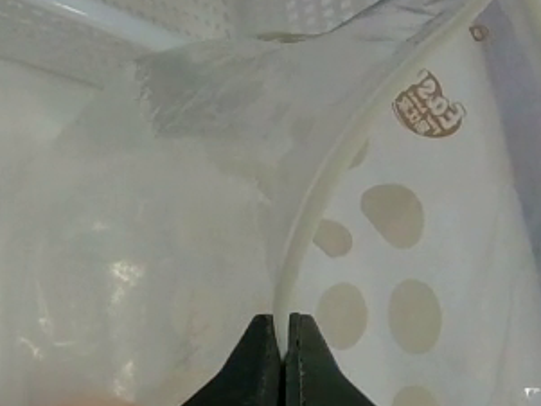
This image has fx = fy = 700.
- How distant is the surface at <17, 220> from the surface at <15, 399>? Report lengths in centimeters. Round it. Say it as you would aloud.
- Nine centimetres.
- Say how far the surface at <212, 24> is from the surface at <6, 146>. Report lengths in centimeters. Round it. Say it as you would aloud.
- Twenty centimetres.
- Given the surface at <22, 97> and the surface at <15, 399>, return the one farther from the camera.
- The surface at <22, 97>.
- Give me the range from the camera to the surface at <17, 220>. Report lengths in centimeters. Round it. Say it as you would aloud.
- Thirty-six centimetres.
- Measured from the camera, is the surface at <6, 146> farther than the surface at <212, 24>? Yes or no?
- No.
